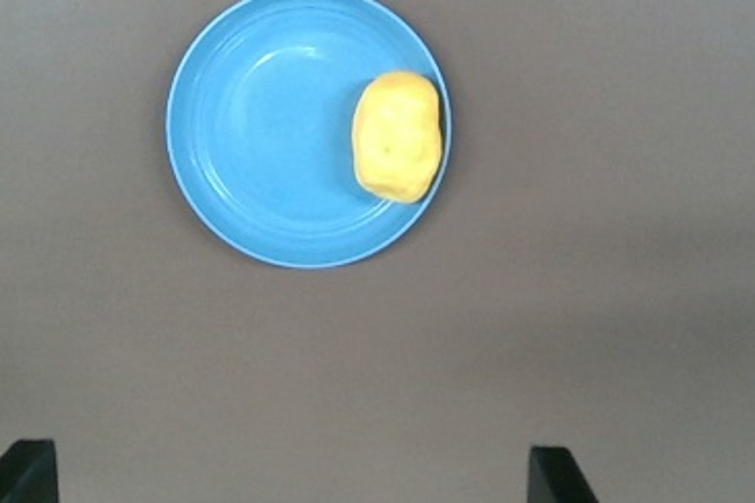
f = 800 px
Query: Measure how far the plate at 272,81 is from the gripper's fingertips. Round it.
Result: About 43 centimetres.
